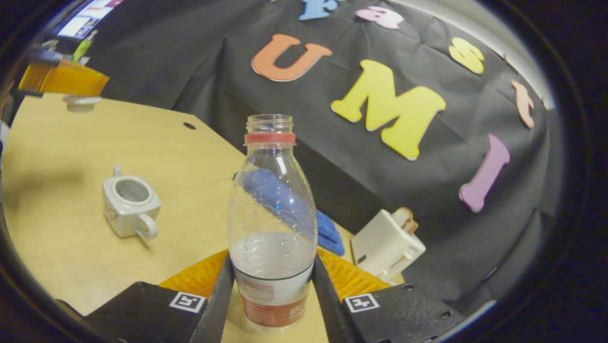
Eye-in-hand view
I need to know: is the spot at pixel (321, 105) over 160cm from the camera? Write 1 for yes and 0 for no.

0

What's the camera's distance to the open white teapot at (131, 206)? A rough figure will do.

14cm or so.

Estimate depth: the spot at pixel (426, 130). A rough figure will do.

Maybe 57cm.

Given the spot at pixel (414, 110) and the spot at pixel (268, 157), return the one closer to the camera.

Looks like the spot at pixel (268, 157).

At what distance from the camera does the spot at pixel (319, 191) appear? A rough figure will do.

It's about 69cm away.

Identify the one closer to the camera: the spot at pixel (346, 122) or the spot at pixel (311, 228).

the spot at pixel (311, 228)

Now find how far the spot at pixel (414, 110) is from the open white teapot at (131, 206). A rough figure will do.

80cm or so.

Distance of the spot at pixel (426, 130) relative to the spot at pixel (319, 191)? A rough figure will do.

47cm

